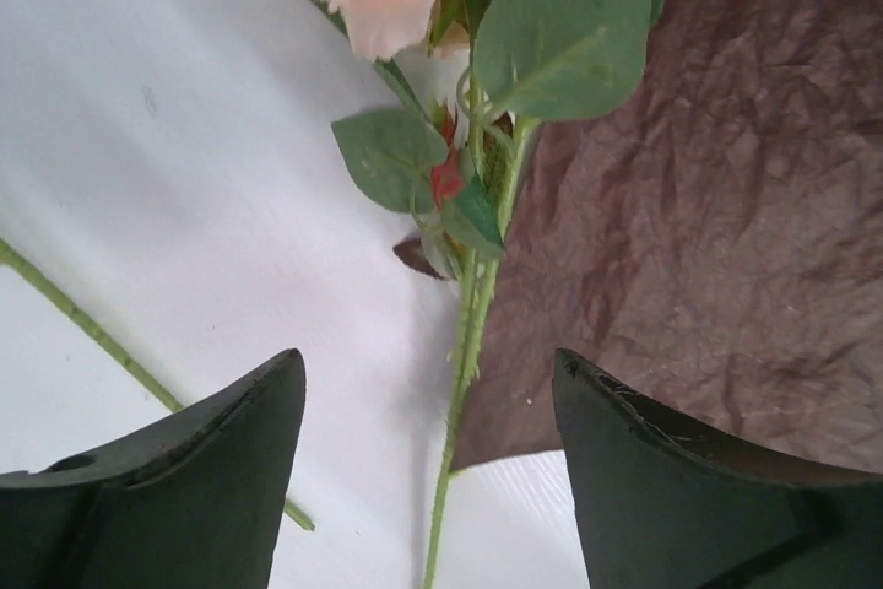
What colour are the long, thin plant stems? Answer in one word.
Green

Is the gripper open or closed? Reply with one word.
Open

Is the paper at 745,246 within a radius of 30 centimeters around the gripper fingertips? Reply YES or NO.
YES

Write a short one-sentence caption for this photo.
A gripper reaches over cut flower stems lying beside a wrinkled brown sheet on a white surface.

